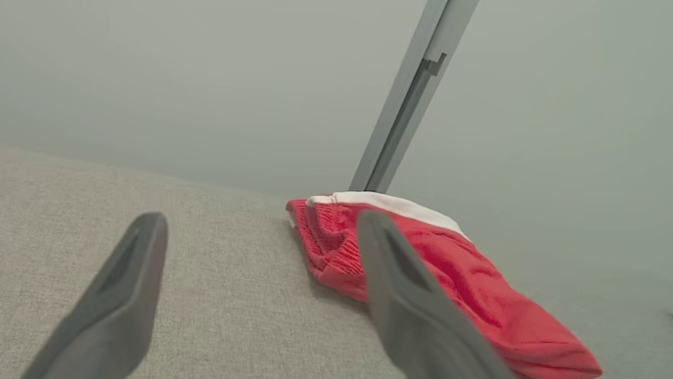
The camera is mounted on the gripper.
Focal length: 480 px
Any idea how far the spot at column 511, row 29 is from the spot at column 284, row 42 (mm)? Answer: I'd say 340 millimeters.
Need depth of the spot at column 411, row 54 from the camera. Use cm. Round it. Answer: 72 centimeters or so.
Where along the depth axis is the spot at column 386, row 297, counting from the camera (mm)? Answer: 84 millimeters from the camera.
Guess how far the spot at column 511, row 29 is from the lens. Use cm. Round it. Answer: The camera is 74 centimeters from the spot at column 511, row 29.
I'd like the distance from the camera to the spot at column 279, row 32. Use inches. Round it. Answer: Roughly 25 inches from the viewpoint.
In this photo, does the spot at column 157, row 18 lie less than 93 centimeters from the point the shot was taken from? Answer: Yep.
